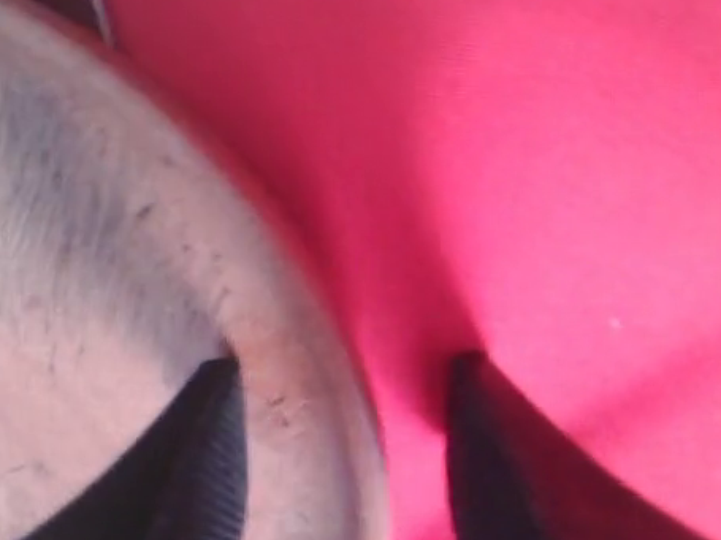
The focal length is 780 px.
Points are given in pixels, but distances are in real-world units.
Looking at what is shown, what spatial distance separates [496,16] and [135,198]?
0.05 meters

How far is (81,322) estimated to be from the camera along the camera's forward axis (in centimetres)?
13.0

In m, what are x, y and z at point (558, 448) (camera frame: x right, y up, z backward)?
(0.022, -0.020, -0.091)

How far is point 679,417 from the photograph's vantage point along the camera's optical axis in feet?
0.38

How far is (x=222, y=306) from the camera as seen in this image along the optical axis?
0.12 m

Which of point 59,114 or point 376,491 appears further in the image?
point 376,491

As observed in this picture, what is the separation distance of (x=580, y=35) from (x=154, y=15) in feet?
0.19

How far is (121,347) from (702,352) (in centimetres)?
8.8

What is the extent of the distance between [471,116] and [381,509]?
0.218 ft

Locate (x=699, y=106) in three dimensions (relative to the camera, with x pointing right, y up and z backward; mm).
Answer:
(39, 19, -91)

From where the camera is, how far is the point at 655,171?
0.317 ft

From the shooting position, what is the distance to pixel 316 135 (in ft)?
0.35

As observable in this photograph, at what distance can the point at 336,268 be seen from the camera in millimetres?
119

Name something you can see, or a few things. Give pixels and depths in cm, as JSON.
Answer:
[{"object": "cloth", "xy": [593, 87], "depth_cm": 9.4}]

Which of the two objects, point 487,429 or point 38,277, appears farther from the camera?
point 38,277

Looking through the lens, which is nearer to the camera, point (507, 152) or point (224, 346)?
point (507, 152)

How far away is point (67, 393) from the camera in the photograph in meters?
0.14

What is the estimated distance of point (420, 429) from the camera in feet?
0.43
